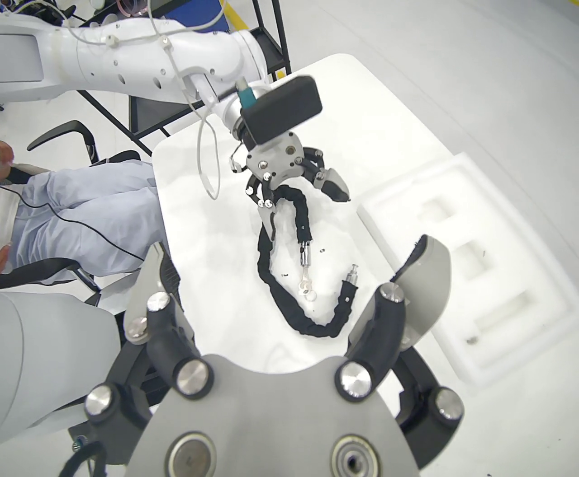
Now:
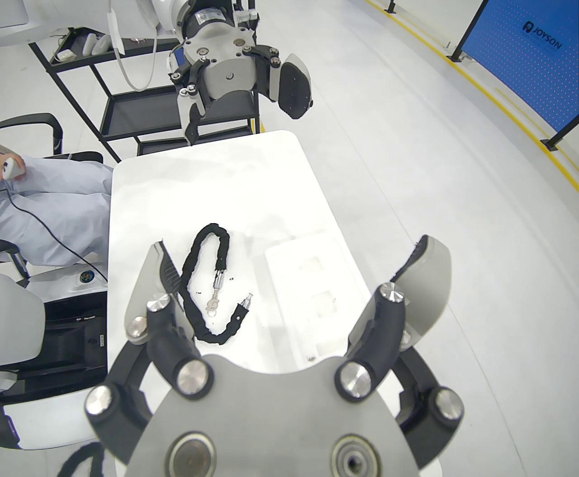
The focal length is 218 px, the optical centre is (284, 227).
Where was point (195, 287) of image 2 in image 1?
[279, 269]
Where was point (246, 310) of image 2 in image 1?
[354, 287]
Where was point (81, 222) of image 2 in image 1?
[134, 222]
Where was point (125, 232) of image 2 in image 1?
[181, 219]
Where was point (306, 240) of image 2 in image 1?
[417, 178]
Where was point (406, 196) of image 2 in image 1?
[485, 120]
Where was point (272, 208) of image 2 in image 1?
[351, 151]
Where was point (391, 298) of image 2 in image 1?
on the gripper
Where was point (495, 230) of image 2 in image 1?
out of view
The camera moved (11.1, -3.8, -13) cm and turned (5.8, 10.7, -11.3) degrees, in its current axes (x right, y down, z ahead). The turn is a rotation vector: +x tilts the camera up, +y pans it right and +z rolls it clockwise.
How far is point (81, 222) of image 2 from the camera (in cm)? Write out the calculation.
In image 1: (134, 222)
Lens distortion: too large to triangulate
Depth ≈ 64.9 cm
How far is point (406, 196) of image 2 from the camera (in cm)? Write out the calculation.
In image 1: (485, 120)
Lens distortion: too large to triangulate
Depth ≈ 139.4 cm
